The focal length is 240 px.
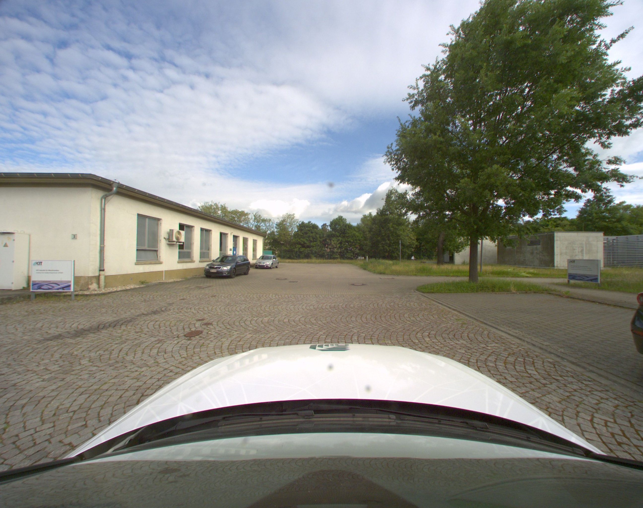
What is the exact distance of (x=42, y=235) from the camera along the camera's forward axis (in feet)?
29.8

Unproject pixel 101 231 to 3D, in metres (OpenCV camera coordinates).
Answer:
(-8.81, -0.83, 9.42)

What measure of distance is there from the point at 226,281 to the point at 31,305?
24.3 ft

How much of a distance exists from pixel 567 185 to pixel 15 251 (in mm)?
19141

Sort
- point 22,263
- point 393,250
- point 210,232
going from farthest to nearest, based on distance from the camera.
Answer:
1. point 393,250
2. point 210,232
3. point 22,263

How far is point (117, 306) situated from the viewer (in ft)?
22.6

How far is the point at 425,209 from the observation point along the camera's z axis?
1035 centimetres

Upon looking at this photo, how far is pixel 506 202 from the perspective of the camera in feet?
33.7

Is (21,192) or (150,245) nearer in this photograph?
(21,192)

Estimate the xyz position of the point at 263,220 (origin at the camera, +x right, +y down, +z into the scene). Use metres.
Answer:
(-15.13, -7.74, 58.62)

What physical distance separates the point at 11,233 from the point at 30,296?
113 inches

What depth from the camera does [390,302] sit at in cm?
758

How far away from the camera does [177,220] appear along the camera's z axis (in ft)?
46.0

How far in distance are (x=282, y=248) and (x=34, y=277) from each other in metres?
51.1

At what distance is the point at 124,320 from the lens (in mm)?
5511

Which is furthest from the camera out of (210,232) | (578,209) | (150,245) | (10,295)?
(578,209)

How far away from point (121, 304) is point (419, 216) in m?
11.2

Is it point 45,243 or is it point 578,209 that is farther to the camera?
point 578,209

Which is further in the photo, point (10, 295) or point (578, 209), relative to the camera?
point (578, 209)

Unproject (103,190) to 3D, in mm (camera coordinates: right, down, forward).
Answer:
(-8759, -2429, 9475)

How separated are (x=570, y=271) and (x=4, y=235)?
23227mm

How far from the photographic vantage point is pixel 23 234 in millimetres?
8842

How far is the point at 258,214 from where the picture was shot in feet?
198
